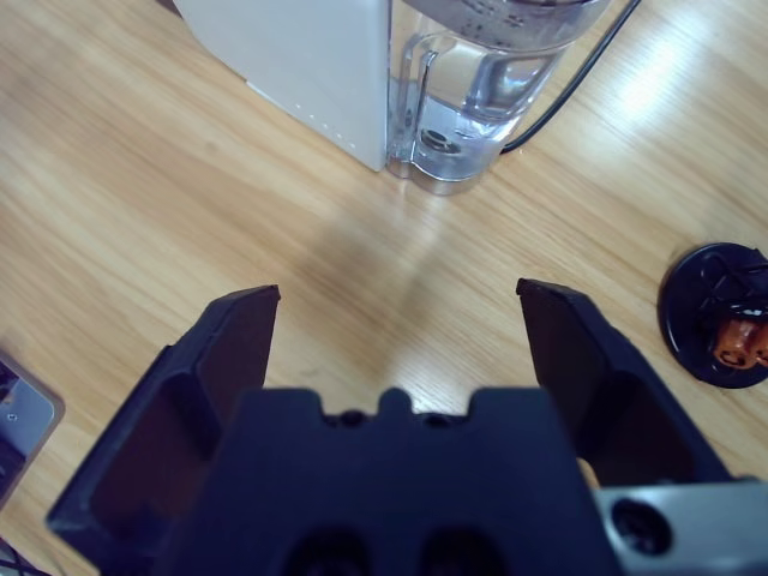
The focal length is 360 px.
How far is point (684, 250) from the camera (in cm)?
27.6
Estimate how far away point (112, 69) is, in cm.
27.2
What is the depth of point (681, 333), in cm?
26.2
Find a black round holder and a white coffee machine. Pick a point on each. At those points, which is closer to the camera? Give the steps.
Black round holder: pixel (719, 312), depth: about 25.6 cm
White coffee machine: pixel (312, 60), depth: about 18.8 cm
Depths: 18.8 < 25.6
Answer: white coffee machine
